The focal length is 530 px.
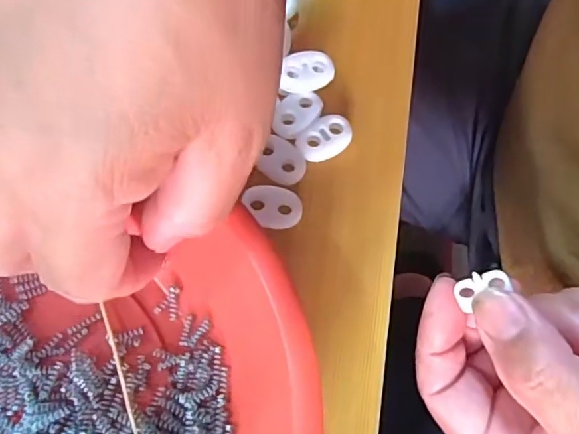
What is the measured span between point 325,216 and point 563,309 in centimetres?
8.9

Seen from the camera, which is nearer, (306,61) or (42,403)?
(42,403)

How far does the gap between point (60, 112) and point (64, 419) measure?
0.106 m

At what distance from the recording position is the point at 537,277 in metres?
0.256

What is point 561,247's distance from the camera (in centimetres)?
24.5

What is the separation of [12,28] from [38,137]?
0.073 ft

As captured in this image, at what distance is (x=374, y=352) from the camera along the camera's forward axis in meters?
0.188

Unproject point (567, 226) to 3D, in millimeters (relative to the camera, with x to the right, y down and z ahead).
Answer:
(125, 4, 243)

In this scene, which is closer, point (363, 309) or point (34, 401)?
point (34, 401)

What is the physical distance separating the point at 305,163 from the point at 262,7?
92 millimetres

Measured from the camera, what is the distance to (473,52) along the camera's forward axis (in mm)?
289

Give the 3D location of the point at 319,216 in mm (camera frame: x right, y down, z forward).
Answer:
(11, 0, 193)

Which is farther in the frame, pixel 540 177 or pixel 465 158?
pixel 465 158

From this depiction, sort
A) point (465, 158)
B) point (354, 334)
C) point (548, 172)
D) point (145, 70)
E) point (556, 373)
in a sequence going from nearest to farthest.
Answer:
point (145, 70)
point (556, 373)
point (354, 334)
point (548, 172)
point (465, 158)

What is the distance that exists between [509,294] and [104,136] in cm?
13.9

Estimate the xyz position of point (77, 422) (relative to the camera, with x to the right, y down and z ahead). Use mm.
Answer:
(-66, 63, 163)

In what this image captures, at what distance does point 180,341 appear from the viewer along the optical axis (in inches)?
6.93

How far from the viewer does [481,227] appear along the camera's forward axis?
32.1cm

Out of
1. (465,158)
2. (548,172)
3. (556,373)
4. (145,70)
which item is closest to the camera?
(145,70)

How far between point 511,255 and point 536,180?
3.9cm

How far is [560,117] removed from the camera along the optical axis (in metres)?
0.245

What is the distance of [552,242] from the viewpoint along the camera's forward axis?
0.250 metres

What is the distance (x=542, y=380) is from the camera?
0.162m
